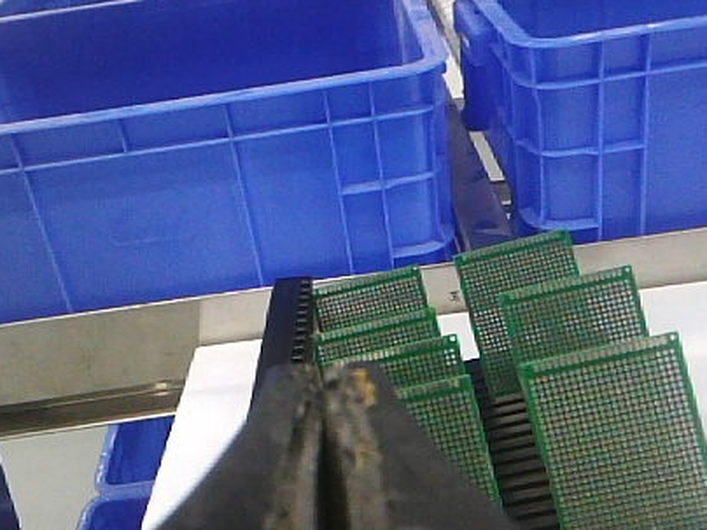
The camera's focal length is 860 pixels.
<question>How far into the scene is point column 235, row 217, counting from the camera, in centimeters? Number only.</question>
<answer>58.0</answer>
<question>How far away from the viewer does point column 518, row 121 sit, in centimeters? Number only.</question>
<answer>58.7</answer>
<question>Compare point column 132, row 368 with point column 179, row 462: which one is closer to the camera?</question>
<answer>point column 179, row 462</answer>
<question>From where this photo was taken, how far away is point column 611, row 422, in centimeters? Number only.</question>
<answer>33.4</answer>
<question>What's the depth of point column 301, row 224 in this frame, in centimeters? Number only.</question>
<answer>58.6</answer>
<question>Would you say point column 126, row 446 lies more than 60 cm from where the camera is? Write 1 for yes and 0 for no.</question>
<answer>1</answer>
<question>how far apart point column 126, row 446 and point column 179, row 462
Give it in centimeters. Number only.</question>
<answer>63.4</answer>
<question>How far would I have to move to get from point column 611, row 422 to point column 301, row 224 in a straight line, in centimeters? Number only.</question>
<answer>29.8</answer>
